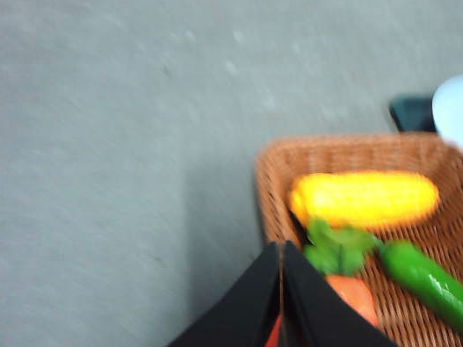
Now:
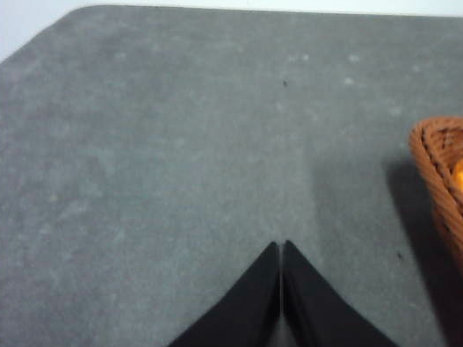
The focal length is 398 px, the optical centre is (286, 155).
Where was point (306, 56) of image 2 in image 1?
[189, 33]
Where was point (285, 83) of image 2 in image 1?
[166, 70]
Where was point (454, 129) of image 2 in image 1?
[296, 147]
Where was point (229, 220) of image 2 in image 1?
[104, 237]
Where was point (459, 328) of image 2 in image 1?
hidden
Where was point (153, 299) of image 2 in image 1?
[35, 323]
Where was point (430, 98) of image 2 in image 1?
[302, 85]
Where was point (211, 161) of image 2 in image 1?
[87, 172]
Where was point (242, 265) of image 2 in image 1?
[115, 282]
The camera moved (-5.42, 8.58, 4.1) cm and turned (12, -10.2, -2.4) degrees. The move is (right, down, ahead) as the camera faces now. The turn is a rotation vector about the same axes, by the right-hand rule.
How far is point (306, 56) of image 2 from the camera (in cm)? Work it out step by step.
In image 1: (189, 33)
Lens distortion: small
With the camera's turn undone = (189, 33) rotated by (-12, 10.2, 2.4) degrees = (267, 120)
Parallax in y = 120 - 56 = 64 px
Pixels from centre = 120 - 155 = -35 px
Depth = (focal length * move down - pixels from centre * move ahead) / parallax = (398 * 8.58 - (-35) * 4.1) / 64 = (3414.84 - (-143.5)) / 64 = 3558.34 / 64 = 55.6 cm
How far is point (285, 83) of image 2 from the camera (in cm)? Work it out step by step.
In image 1: (166, 70)
Lens distortion: small
With the camera's turn undone = (166, 70) rotated by (-12, 10.2, 2.4) degrees = (244, 153)
Parallax in y = 153 - 83 = 70 px
Pixels from centre = 153 - 155 = -2 px
Depth = (focal length * move down - pixels from centre * move ahead) / parallax = (398 * 8.58 - (-2) * 4.1) / 70 = (3414.84 - (-8.2)) / 70 = 3423.04 / 70 = 48.9 cm
